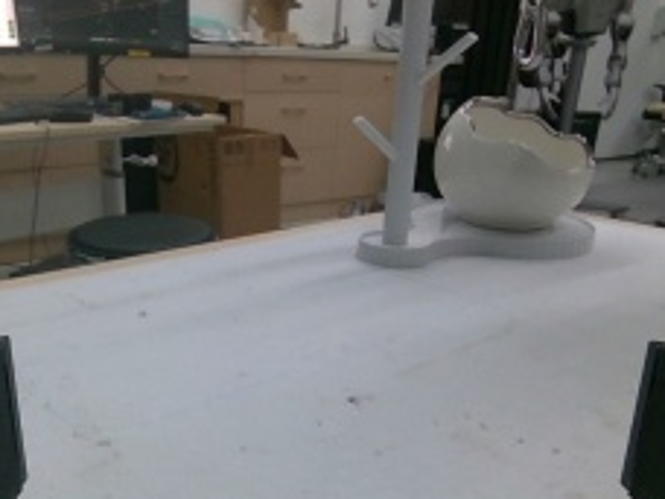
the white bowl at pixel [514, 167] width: 12.4 centimeters.
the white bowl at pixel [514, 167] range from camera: 51.4 centimeters.
